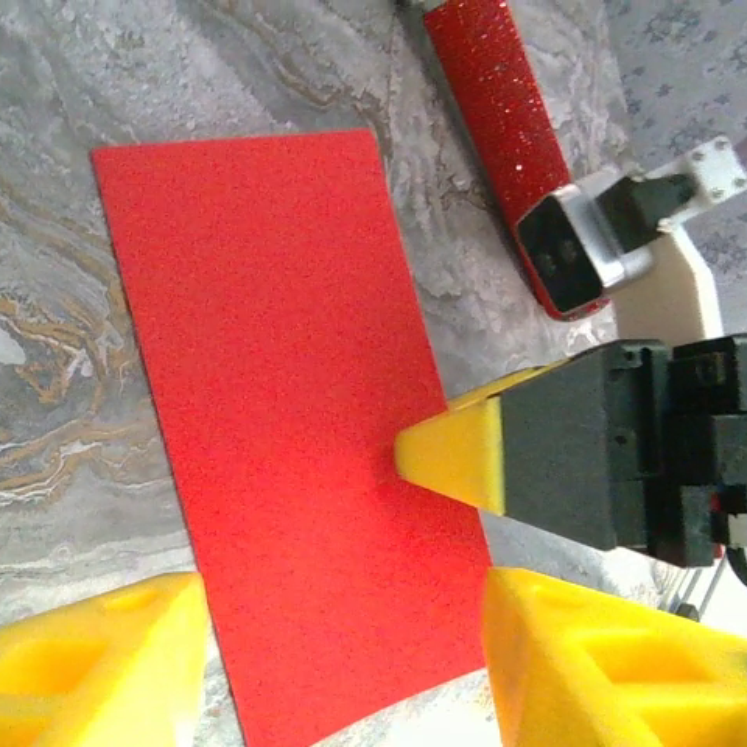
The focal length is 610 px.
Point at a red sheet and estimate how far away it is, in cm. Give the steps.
Pixel: (257, 245)
Opposite edges: (229, 140), (382, 705)
Span in the image = √((382 − 229)² + (705 − 140)²) = 585 px
Actual span ≈ 21.9 cm
Distance = focal length × actual span / span in the image = 610 × 21.9 / 585 = 22.8 cm
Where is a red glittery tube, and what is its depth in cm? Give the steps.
Pixel: (472, 31)
Opposite edges: (465, 123), (539, 94)
Span in the image = √((539 − 465)² + (123 − 94)²) = 79 px
Actual span ≈ 3.8 cm
Distance = focal length × actual span / span in the image = 610 × 3.8 / 79 = 29.3 cm
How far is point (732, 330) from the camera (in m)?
0.623
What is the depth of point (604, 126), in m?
0.507
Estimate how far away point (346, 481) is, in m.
0.228
